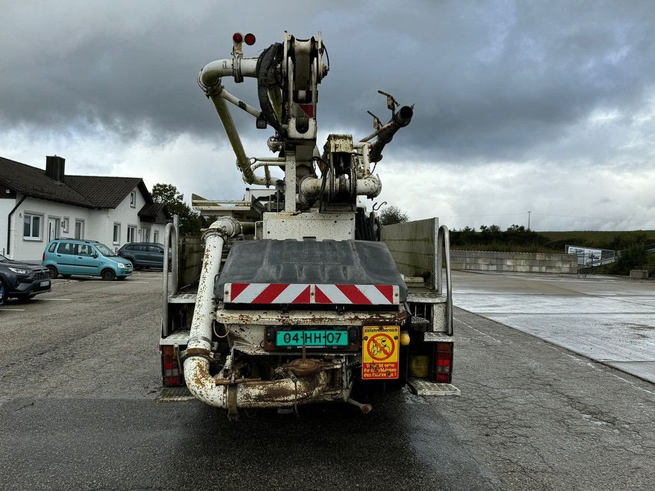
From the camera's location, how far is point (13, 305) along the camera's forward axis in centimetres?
1240

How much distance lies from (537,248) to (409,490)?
40676mm

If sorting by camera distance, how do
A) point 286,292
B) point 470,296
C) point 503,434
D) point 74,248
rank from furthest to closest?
1. point 74,248
2. point 470,296
3. point 503,434
4. point 286,292

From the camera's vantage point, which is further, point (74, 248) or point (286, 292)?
point (74, 248)

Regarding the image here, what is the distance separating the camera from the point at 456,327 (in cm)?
1000

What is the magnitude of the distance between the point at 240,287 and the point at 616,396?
14.4 feet

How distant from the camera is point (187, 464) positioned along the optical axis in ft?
11.8

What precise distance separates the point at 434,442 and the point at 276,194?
393cm

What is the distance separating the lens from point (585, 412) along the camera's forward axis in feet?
16.4

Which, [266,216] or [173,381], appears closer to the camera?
[173,381]

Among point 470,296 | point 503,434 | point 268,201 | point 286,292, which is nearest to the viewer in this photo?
point 286,292

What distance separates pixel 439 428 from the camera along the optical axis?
446cm

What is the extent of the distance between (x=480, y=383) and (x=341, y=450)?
2.63 m

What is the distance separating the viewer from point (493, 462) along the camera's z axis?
12.3ft

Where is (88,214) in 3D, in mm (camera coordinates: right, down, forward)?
(-14736, -1914, 32062)

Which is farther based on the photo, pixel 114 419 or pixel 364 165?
pixel 364 165

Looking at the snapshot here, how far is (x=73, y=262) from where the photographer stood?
66.1 ft

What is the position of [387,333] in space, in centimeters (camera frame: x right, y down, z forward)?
(42, 61, 361)

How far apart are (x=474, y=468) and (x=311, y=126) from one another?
3585 millimetres

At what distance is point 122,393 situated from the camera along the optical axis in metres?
5.26

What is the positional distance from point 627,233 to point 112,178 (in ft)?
177

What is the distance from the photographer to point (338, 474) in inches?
138

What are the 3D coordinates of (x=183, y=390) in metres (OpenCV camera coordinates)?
(-1.08, 1.08, 3.89)
